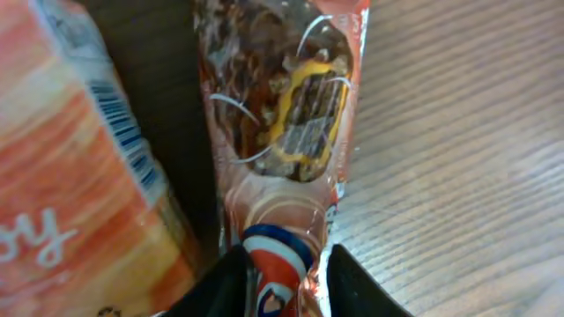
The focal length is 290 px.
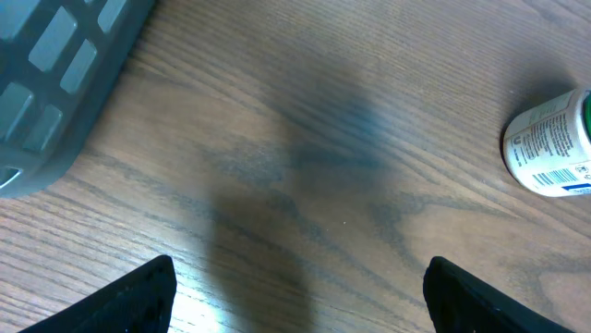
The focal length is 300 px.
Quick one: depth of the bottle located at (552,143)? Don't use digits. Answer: nineteen centimetres
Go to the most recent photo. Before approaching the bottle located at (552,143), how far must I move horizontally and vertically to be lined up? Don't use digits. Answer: right sixteen centimetres / up zero centimetres
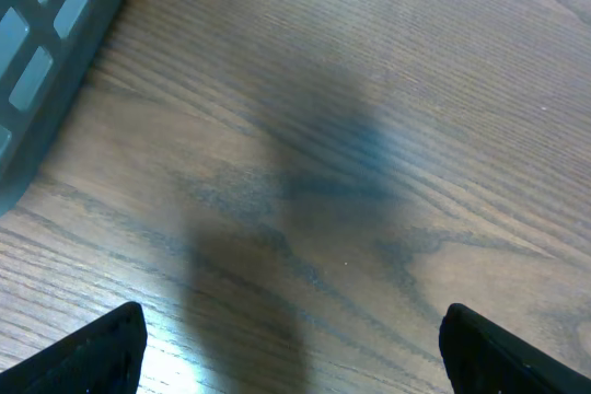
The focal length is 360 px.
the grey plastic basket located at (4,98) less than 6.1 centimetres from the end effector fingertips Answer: no
